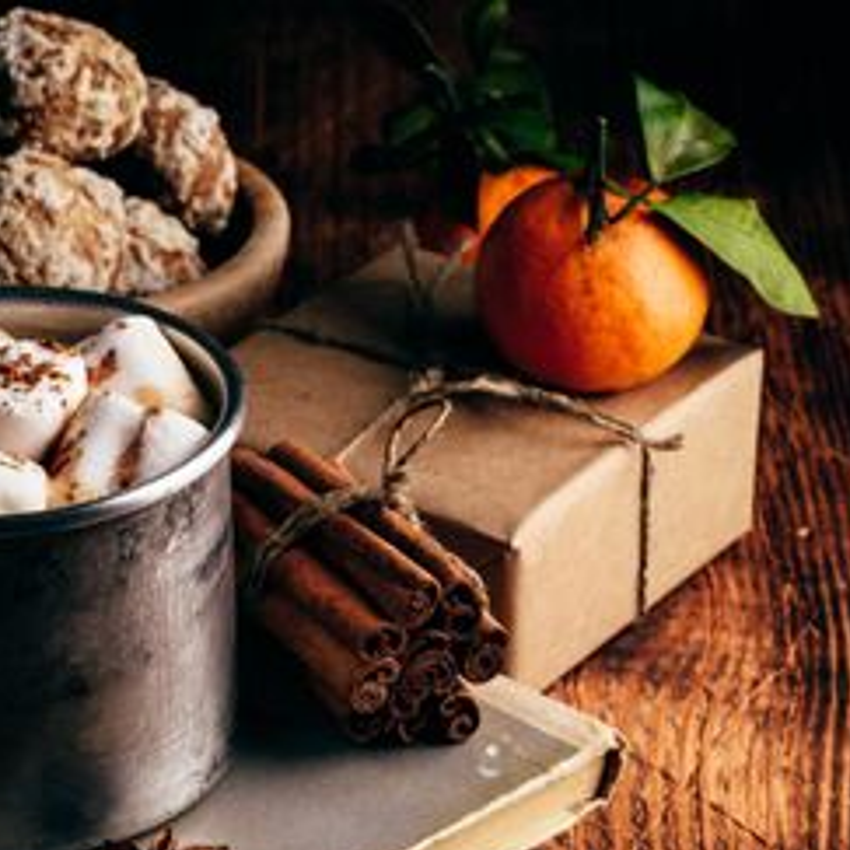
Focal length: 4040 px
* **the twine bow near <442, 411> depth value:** 89.5 cm
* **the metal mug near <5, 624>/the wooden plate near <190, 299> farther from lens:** The wooden plate
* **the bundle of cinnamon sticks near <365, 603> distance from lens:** 80.6 cm
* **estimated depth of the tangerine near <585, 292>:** 89.5 cm
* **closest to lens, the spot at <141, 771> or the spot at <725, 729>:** The spot at <141, 771>
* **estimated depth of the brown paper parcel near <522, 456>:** 88.8 cm
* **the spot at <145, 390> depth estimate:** 76.6 cm
